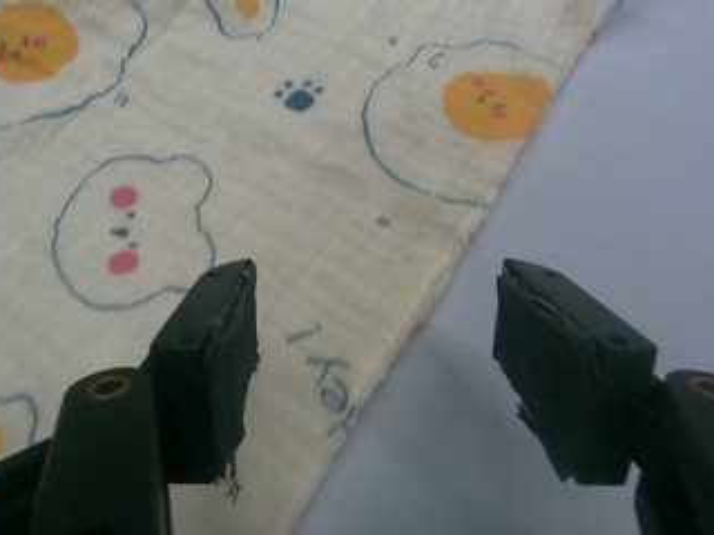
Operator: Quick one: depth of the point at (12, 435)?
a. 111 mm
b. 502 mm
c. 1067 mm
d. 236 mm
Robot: a. 111 mm
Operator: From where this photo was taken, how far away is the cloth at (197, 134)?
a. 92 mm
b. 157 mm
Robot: b. 157 mm
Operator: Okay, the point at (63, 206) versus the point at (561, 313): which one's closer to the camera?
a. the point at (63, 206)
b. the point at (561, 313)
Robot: b. the point at (561, 313)
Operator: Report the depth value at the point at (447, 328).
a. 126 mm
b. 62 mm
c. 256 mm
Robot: a. 126 mm
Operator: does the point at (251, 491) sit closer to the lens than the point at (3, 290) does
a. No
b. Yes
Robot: b. Yes
